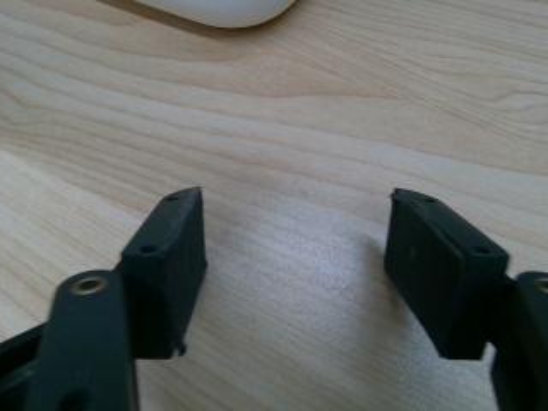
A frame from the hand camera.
> What's the distance from my viewpoint to the spot at (535, 148)?
A: 13.1 centimetres
B: 25.2 centimetres
C: 48.4 centimetres
A
> Give me the range from the camera to the spot at (81, 69).
A: 9.9 centimetres
B: 14.6 centimetres
B
> The spot at (456, 264) is how far from the camera?
A: 3.6 centimetres
B: 6.8 centimetres
B
> Looking at this photo, would you say the spot at (461, 95) is nearer to the camera than the spot at (495, 214)?
A: No
B: Yes
A
> Say the depth of the spot at (60, 216).
A: 11.3 centimetres
B: 21.3 centimetres
A
> Along the viewing direction, how far away is the spot at (333, 341)?
A: 14.7 centimetres
B: 9.7 centimetres
C: 6.4 centimetres
B
